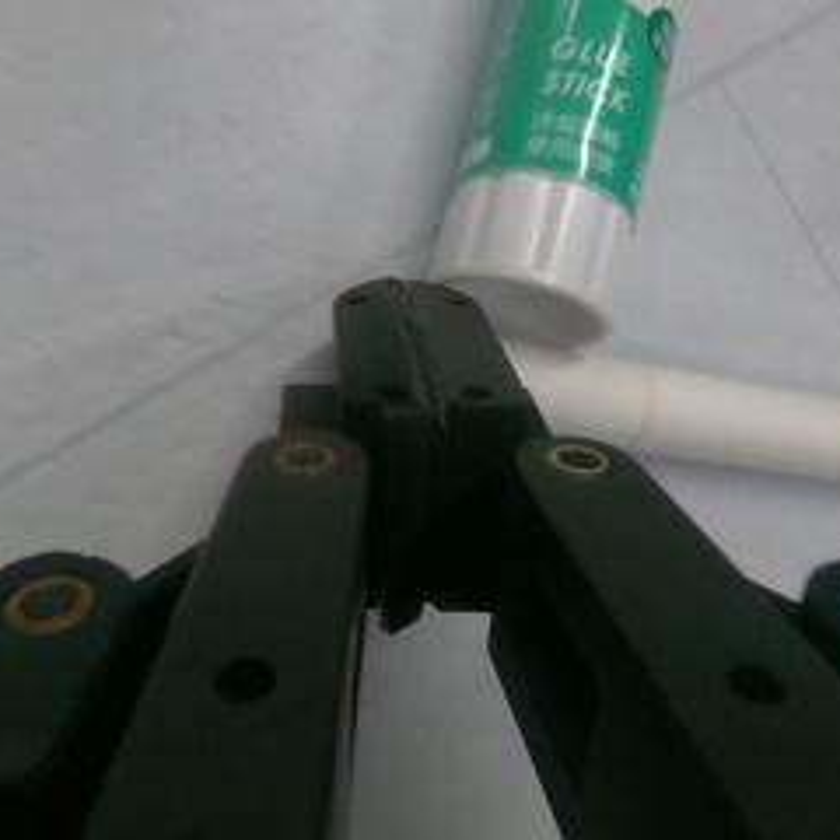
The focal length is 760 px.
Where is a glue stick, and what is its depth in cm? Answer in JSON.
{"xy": [540, 218], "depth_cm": 9.9}
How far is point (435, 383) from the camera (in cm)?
7.9
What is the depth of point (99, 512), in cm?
9.7
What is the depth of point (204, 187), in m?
0.105
